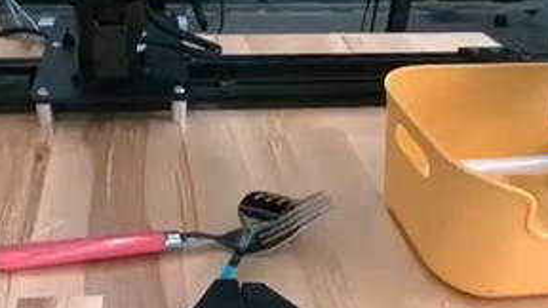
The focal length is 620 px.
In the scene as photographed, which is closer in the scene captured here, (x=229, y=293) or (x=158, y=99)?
(x=229, y=293)

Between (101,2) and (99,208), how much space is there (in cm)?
16.3

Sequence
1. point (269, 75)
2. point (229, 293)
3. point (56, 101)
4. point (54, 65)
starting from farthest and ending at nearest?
1. point (269, 75)
2. point (54, 65)
3. point (56, 101)
4. point (229, 293)

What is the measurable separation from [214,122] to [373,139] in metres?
0.124

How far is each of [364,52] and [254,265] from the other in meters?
0.369

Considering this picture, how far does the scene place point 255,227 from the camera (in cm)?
35.9

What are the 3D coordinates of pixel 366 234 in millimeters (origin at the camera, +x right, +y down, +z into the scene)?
(54, 49, 381)

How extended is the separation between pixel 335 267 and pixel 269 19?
3057 millimetres

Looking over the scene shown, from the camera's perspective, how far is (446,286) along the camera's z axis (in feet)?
1.132

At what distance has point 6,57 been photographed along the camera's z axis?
527 mm

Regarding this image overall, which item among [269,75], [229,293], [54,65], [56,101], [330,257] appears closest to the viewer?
[229,293]

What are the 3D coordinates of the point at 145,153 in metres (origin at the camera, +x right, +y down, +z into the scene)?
(-0.094, -0.001, 0.445)

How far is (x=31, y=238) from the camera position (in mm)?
346

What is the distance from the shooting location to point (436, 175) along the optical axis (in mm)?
324

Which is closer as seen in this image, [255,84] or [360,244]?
[360,244]

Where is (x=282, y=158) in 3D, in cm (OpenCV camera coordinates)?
(0.5, 0.4, 45.2)

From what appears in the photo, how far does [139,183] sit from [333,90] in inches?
7.98

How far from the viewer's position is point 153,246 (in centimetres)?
34.0

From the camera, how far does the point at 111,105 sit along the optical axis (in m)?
0.483

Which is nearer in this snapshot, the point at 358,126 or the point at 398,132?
the point at 398,132

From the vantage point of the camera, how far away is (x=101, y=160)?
42.9 cm

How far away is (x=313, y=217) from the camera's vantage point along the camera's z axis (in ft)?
1.277

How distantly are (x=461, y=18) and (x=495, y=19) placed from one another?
190 mm
